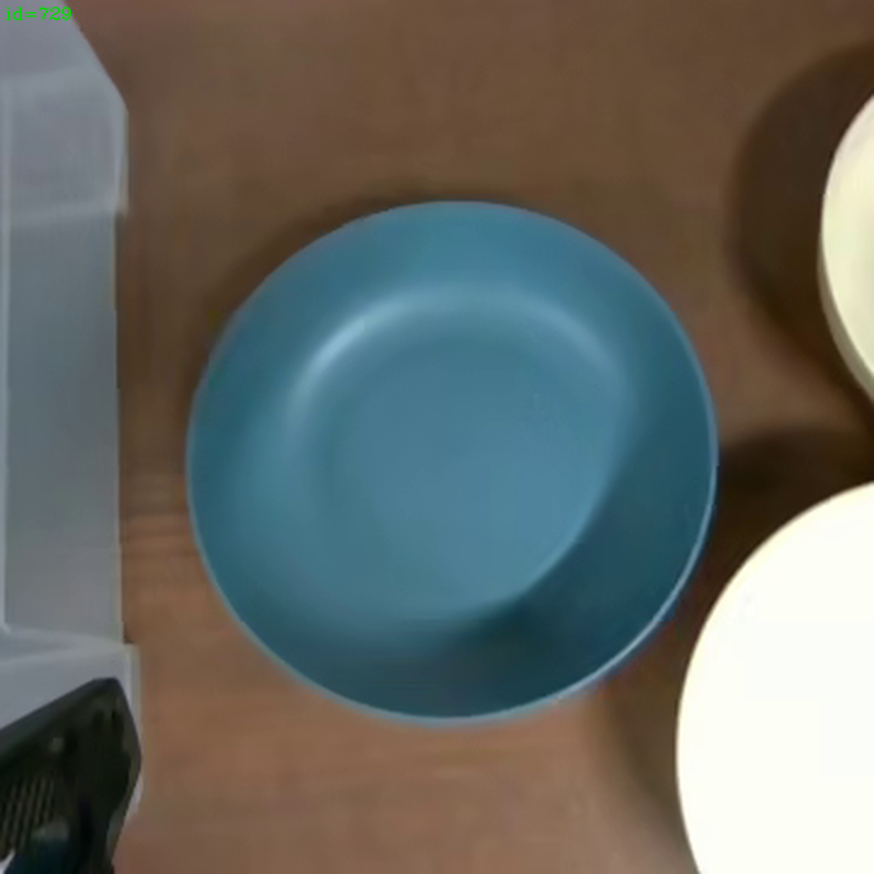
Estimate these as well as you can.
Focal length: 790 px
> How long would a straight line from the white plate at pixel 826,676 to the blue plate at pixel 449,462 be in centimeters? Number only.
18
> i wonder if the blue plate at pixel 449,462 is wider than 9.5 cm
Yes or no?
yes
